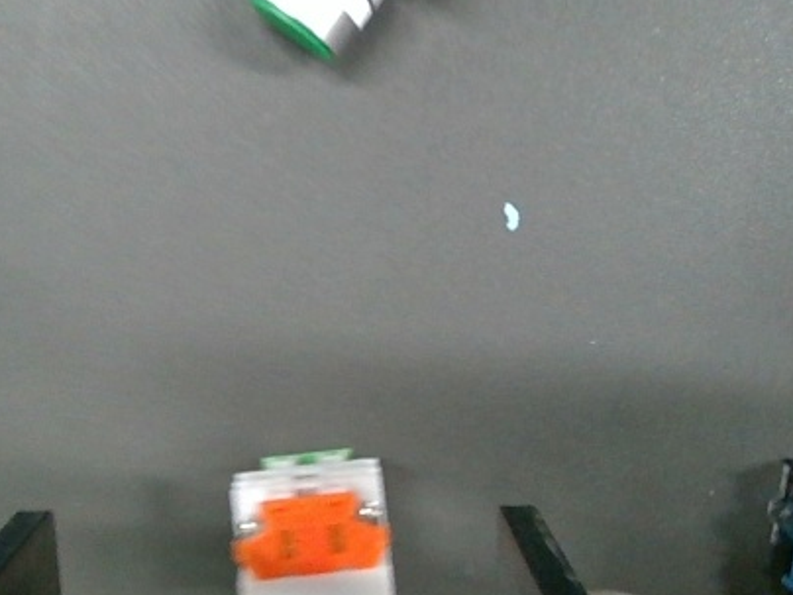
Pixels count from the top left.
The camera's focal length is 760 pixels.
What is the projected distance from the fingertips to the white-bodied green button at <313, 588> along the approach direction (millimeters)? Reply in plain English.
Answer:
Looking down the gripper's axis, the fingertips are behind the white-bodied green button at <313, 588> by 17 mm.
